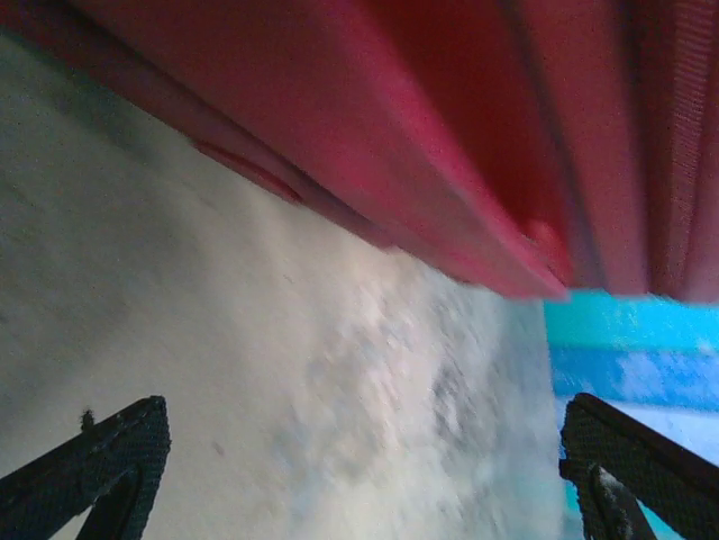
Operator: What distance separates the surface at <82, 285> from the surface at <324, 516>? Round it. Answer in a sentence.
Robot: The distance from the surface at <82, 285> to the surface at <324, 516> is 14 cm.
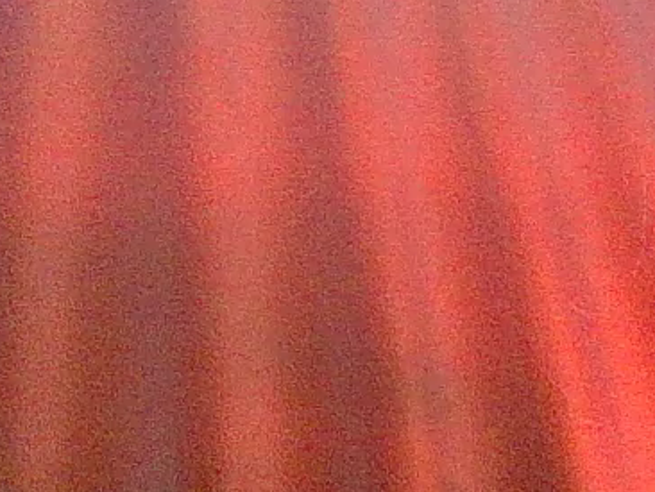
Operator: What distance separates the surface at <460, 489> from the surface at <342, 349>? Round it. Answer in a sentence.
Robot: The distance from the surface at <460, 489> to the surface at <342, 349> is 3 cm.
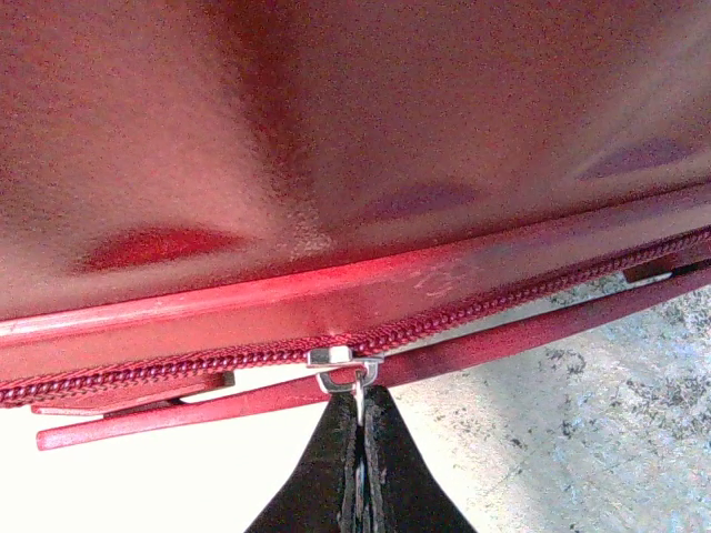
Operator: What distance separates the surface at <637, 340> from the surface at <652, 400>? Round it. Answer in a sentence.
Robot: The distance from the surface at <637, 340> to the surface at <652, 400> is 3 cm.
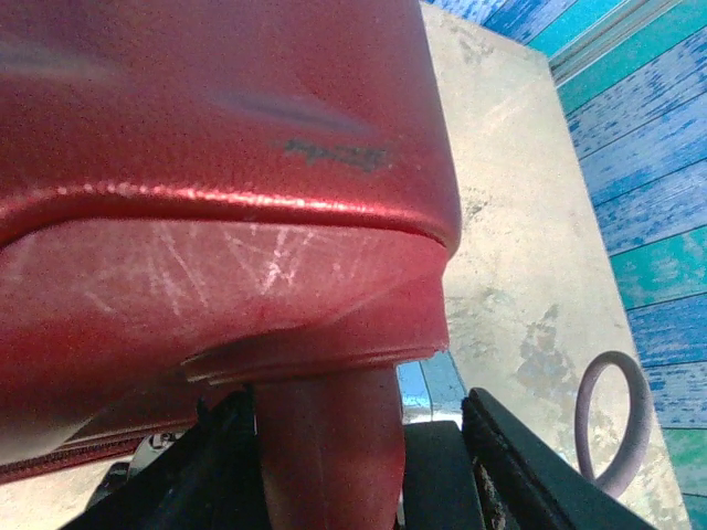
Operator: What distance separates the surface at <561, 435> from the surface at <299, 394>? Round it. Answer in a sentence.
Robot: The distance from the surface at <561, 435> to the surface at <299, 394> is 43 cm.
